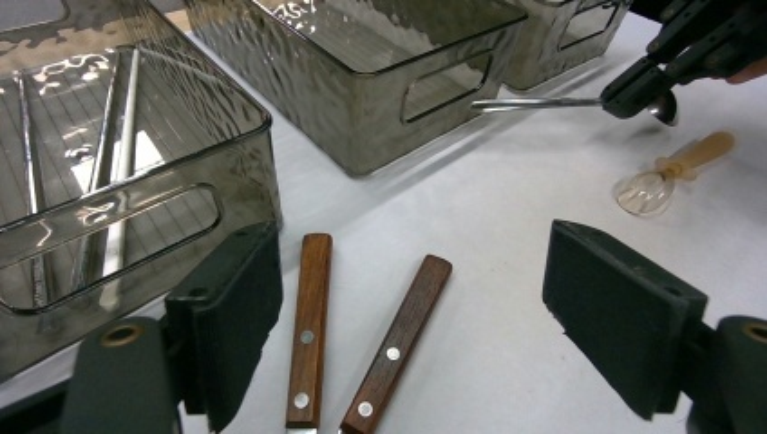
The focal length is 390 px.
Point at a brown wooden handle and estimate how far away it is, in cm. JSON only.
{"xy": [304, 391], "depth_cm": 16.4}
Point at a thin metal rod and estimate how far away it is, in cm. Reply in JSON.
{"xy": [123, 165], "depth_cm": 24.6}
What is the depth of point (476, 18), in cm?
29.9
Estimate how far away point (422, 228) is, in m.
0.239
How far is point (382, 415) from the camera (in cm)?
16.9
